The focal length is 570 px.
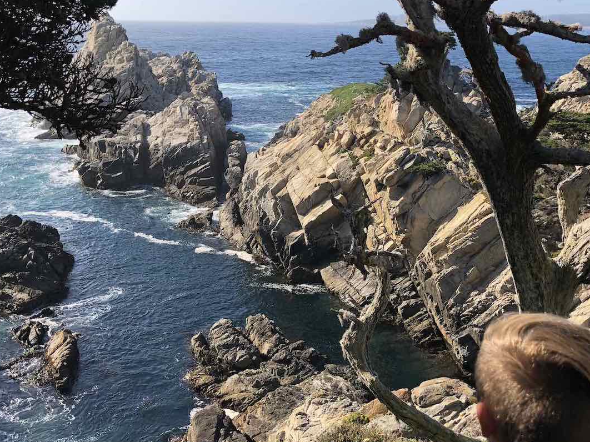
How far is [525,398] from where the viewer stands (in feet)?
6.38

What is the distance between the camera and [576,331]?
1994 mm

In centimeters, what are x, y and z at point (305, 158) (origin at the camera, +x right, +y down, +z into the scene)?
(91, -519, 4764)

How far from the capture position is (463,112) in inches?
250

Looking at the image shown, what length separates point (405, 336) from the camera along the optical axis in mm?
34315

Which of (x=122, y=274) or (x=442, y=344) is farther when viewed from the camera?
(x=122, y=274)

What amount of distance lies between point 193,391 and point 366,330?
23647 mm

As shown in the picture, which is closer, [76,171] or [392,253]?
[392,253]

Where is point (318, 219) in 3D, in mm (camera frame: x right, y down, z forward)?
(1670, -88, 41159)

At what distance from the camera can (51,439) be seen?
26.7m

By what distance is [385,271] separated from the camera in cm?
897

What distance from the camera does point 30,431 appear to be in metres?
27.4

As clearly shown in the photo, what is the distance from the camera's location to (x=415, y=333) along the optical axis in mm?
33879

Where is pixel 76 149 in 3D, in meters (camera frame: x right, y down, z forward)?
(-26.34, -8.66, 69.51)

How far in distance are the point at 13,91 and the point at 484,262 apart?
2903 cm

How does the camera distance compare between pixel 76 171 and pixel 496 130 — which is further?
pixel 76 171

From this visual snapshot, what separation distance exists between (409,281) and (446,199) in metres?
5.73

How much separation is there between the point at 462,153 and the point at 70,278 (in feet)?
127

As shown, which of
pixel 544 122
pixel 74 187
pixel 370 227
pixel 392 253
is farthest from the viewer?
pixel 74 187

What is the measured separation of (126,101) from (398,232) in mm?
28849

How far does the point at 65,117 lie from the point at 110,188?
53.1 metres

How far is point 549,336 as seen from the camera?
1.95m

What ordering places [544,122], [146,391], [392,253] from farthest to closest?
[146,391] > [392,253] > [544,122]
